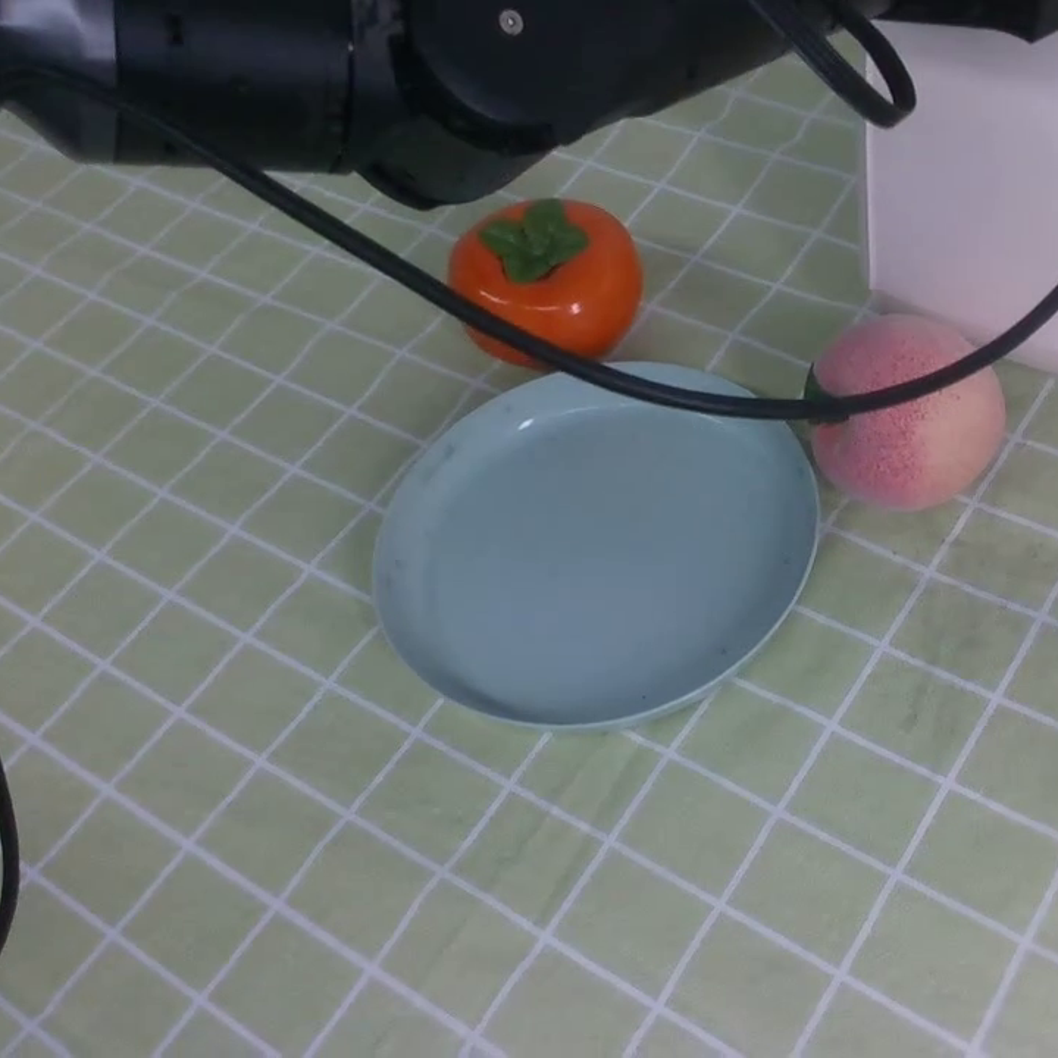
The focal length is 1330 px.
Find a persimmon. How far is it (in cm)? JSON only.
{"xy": [545, 259], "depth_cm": 59.4}
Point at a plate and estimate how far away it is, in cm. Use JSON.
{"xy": [598, 534], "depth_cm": 56.7}
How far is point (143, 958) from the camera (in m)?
0.49
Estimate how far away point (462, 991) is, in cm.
46.0
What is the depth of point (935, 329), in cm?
51.4
